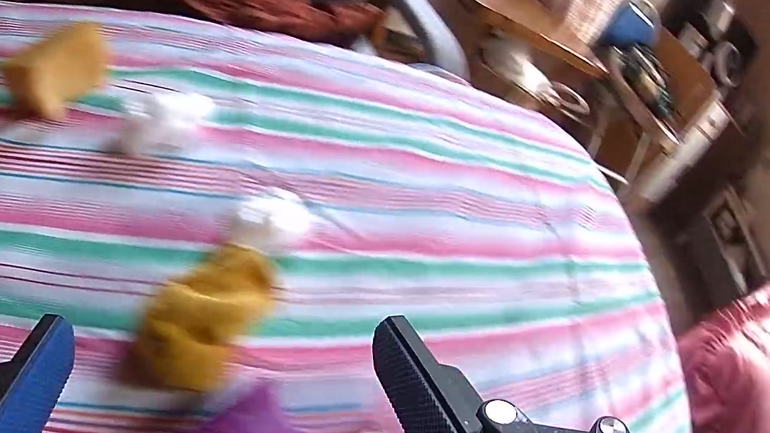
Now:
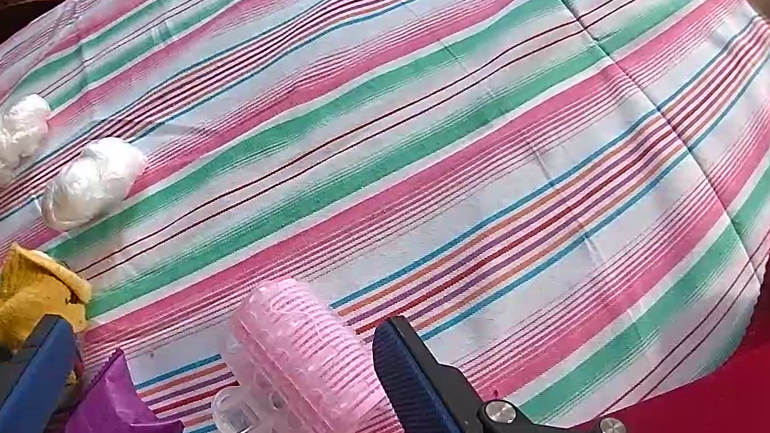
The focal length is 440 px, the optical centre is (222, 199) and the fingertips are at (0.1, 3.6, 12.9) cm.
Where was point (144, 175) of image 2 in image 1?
[298, 238]
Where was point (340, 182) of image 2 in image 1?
[433, 319]
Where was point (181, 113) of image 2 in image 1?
[335, 208]
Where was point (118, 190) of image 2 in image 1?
[287, 241]
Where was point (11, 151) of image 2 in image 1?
[163, 133]
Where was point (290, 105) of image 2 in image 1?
[412, 250]
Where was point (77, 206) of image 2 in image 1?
[268, 239]
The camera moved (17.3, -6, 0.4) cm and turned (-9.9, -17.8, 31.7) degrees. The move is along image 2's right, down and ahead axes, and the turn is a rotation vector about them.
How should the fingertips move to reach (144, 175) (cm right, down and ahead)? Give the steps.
In image 1: (298, 238)
Lens distortion: small
Corrected for the turn = (298, 238) rotated by (9.9, 17.8, -31.7) degrees = (435, 73)
Parallax in x = 435 - 144 = 291 px
Pixels from centre = 435 - 222 = 213 px
Depth = (focal length * move right - pixels from centre * move ahead) / parallax = (440 * 17.3 - 213 * 0.4) / 291 = (7612 - 85.2) / 291 = 7526.8 / 291 = 25.9 cm
Right of the camera = (x - centre x) * depth / focal length = (144 - 222) * 25.9 / 440 = -4.6 cm
Down from the camera = (y - centre y) * depth / focal length = (175 - 199) * 25.9 / 440 = -1.4 cm
From the fingertips = (right, down, depth) - fingertips = (-4.6, -1.4, 25.9) - (0.1, 3.6, 12.9) = (-4.7, -5.0, 13.0) cm
Between the fingers? no
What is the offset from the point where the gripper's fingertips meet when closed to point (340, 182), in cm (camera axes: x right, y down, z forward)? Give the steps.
In image 1: (433, 319)
Lens distortion: too large to triangulate
Depth by eye ≈ 20.7 cm
Right of the camera = (x - centre x) * depth / focal length = (340 - 222) * 20.7 / 440 = 5.6 cm
Down from the camera = (y - centre y) * depth / focal length = (182 - 199) * 20.7 / 440 = -0.8 cm
From the fingertips = (right, down, depth) - fingertips = (5.6, -0.8, 20.7) - (0.1, 3.6, 12.9) = (5.5, -4.4, 7.8) cm
Between the fingers? no
